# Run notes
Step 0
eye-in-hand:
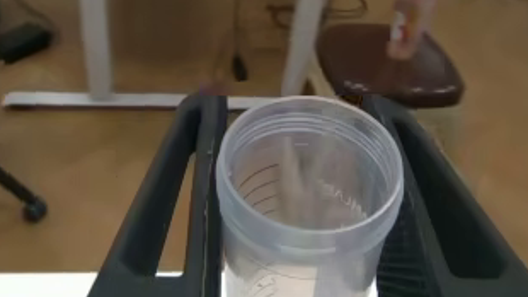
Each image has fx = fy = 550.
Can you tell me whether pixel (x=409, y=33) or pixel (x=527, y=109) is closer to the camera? Pixel (x=409, y=33)
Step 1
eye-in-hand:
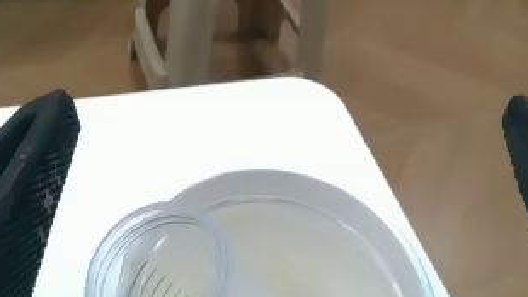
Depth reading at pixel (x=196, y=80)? ~1.10 m
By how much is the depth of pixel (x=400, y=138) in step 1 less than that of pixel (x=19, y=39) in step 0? 0.52 m
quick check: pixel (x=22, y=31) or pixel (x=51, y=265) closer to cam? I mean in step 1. Pixel (x=51, y=265)
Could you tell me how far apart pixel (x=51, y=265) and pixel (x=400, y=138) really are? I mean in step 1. ~1.17 m
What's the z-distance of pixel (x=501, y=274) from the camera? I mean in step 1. ~1.11 m
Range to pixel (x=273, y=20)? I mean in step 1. ~1.42 m
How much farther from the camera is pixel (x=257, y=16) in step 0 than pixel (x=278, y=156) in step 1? 2.00 m
